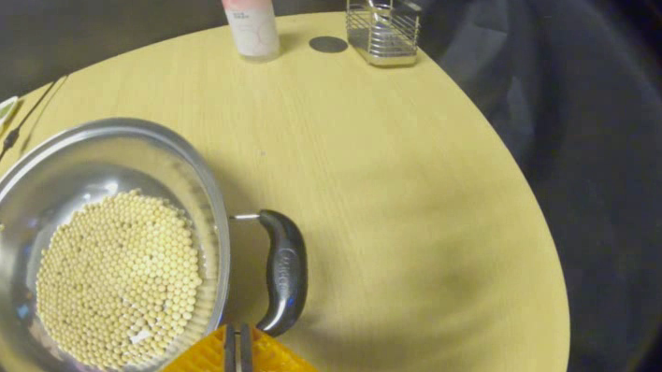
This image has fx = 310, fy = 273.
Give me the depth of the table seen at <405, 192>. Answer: Roughly 0.265 meters.
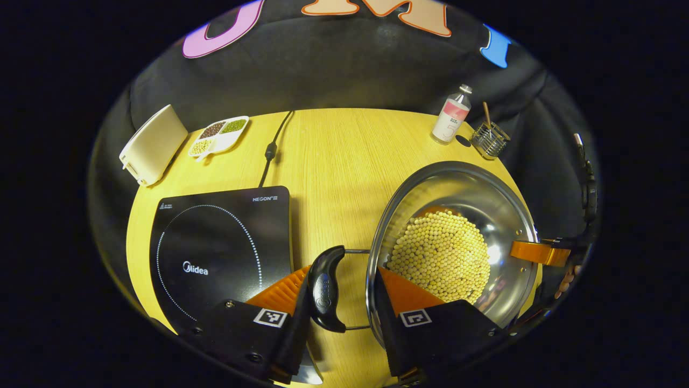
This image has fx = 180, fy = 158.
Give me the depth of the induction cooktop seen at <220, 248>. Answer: Roughly 0.154 meters.
